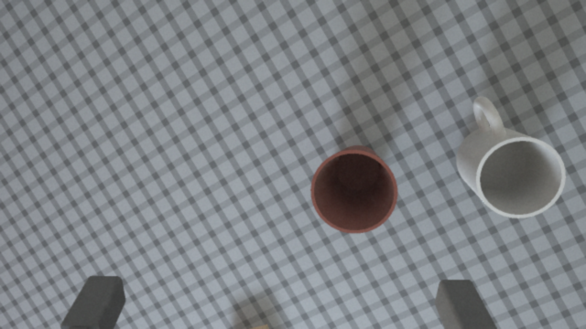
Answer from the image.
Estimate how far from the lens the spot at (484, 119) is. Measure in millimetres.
426 millimetres.
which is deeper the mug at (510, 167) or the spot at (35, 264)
The spot at (35, 264).
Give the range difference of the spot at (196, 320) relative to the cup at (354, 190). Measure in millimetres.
74 millimetres.
